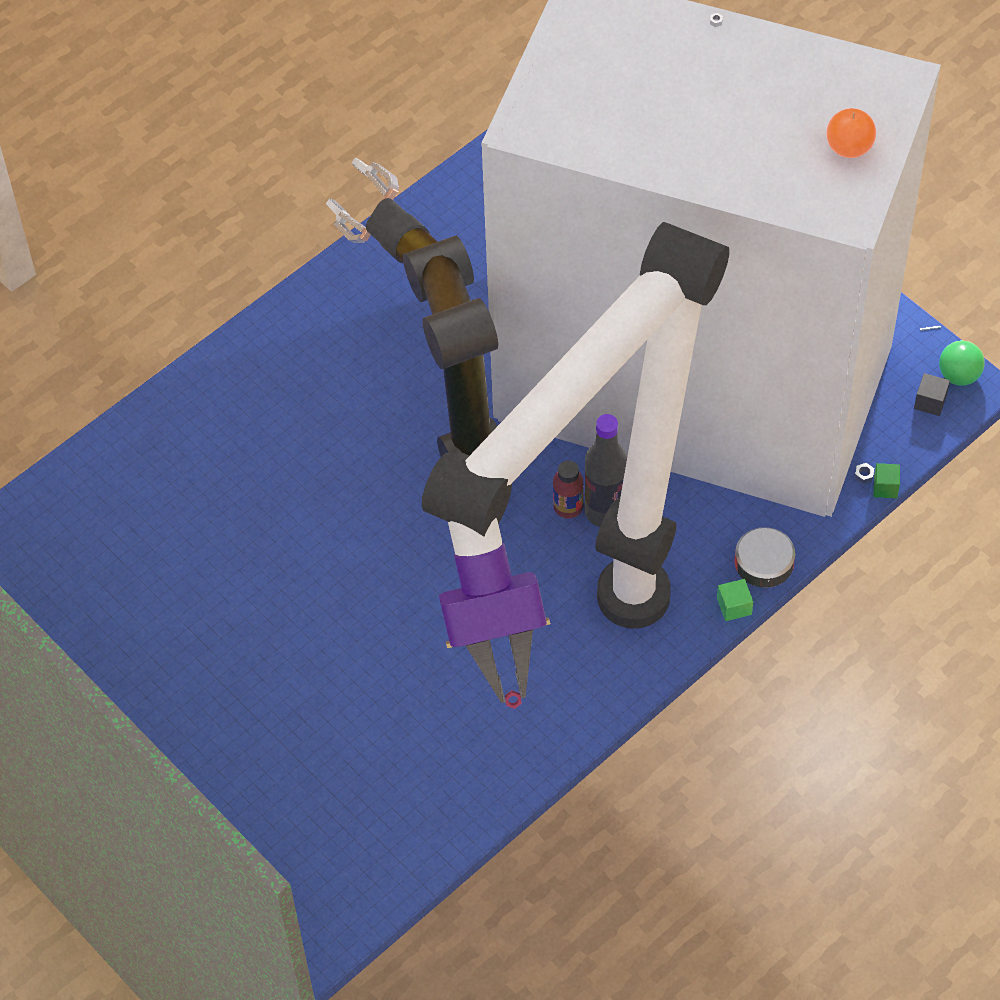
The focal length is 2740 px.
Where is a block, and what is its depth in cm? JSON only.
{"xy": [886, 480], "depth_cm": 395.2}
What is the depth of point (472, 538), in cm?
338.3
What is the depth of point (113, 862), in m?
3.96
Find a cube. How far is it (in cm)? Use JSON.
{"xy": [735, 599], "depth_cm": 385.3}
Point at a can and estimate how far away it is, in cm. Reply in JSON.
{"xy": [764, 557], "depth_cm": 389.3}
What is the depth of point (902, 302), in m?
4.17
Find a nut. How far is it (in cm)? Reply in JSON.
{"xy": [866, 469], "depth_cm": 400.1}
